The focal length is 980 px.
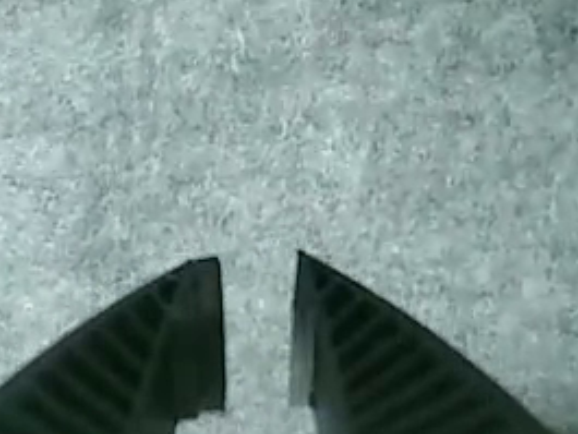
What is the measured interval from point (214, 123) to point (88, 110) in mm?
25

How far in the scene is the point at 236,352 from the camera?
0.22 m

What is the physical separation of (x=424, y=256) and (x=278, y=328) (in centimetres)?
3.6

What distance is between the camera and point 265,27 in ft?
0.62

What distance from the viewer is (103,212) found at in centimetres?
20.6

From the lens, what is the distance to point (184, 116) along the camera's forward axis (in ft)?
0.64

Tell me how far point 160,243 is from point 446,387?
0.11 meters

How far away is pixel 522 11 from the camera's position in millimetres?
187

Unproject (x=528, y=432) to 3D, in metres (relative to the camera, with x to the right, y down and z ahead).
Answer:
(0.024, 0.021, 0.100)

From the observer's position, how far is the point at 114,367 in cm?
11.2

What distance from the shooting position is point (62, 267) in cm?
21.1

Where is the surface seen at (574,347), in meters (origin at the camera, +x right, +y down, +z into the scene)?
(0.061, 0.028, 0.217)

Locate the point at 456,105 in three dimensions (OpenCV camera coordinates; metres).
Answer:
(0.033, -0.022, 0.194)

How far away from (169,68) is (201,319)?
0.265ft

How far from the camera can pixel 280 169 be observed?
200 mm

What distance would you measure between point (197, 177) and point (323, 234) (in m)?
0.03

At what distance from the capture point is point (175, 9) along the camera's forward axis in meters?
0.19

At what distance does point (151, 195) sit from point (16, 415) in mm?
105
